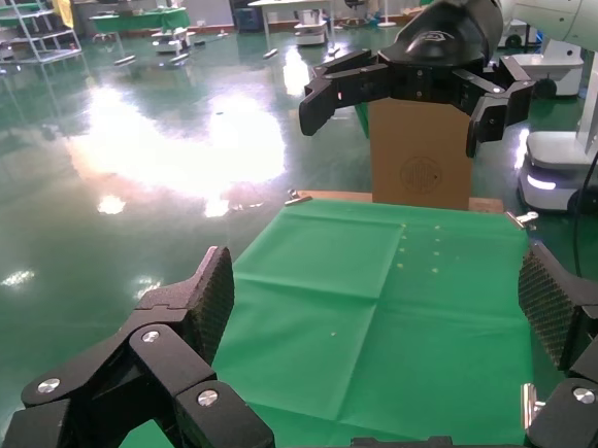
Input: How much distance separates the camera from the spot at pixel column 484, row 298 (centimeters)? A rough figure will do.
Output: 78 centimeters.
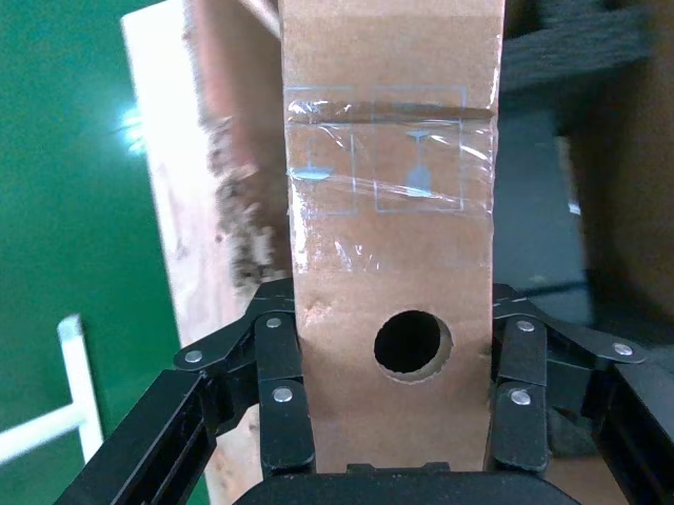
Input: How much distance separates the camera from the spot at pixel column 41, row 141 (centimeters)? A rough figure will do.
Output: 49 centimeters.
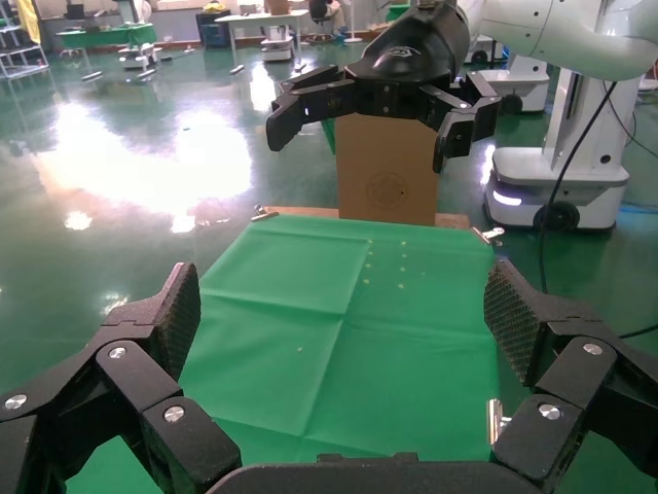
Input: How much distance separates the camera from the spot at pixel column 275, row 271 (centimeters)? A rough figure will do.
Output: 91 centimeters.
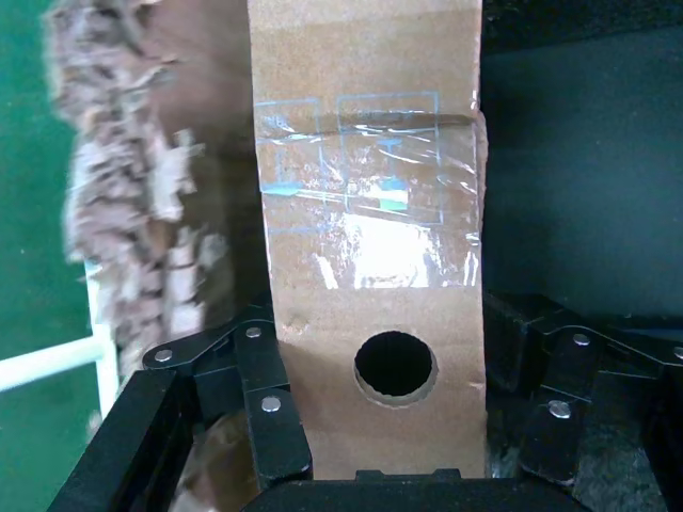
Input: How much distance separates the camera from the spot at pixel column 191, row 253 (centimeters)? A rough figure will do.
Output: 14 centimeters.
